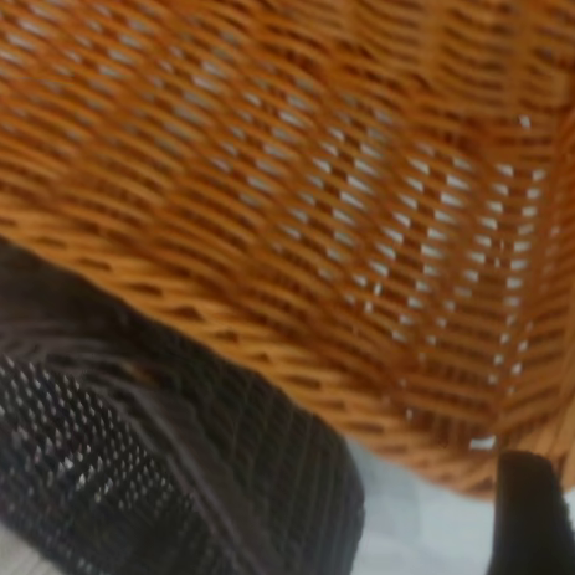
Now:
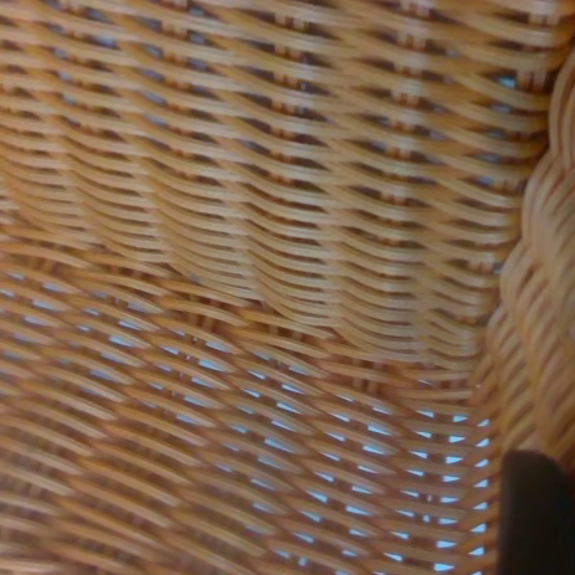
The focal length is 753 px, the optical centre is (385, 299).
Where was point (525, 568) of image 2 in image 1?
on the gripper
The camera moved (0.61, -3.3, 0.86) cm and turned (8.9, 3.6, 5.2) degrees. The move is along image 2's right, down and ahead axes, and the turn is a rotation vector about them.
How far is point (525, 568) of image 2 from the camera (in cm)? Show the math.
Match in image 1: it moves with the camera, so can't triangulate
Depth by eye ≈ 8.4 cm
